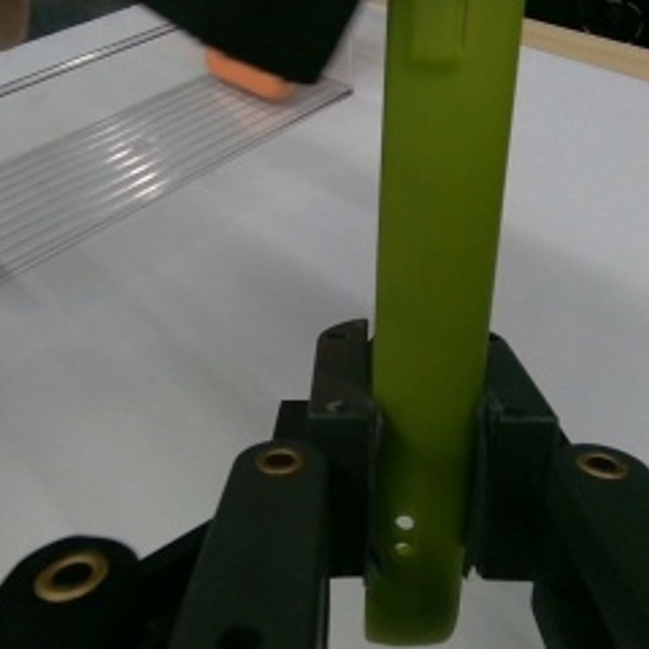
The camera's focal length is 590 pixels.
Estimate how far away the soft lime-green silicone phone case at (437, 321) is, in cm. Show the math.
Actual size ~ 1.4 cm
Opposite edges: (378, 319), (488, 324)
Size in pixels = sqrt((488 - 378)**2 + (324 - 319)**2) = 110 px
Distance from the camera = focal length * actual size / size in pixels = 590 * 1.4 / 110 = 7.5 cm
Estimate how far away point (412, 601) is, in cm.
8.6
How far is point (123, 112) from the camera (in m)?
0.359
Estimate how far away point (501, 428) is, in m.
0.073
